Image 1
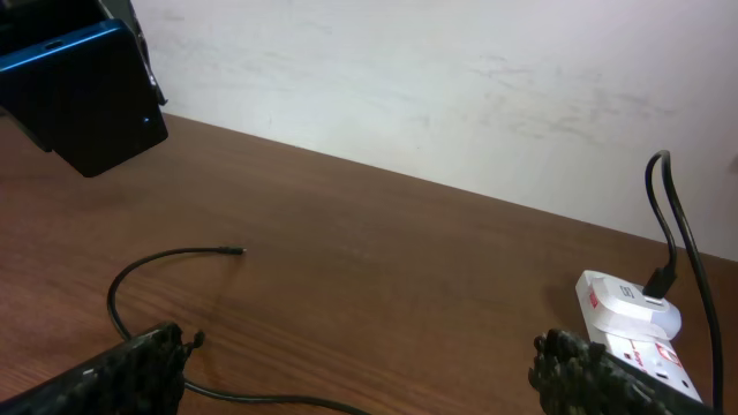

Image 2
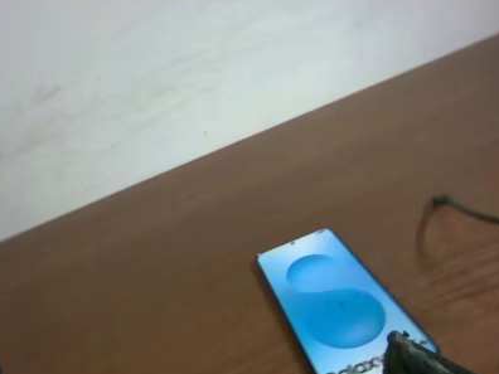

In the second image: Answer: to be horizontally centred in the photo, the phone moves left.
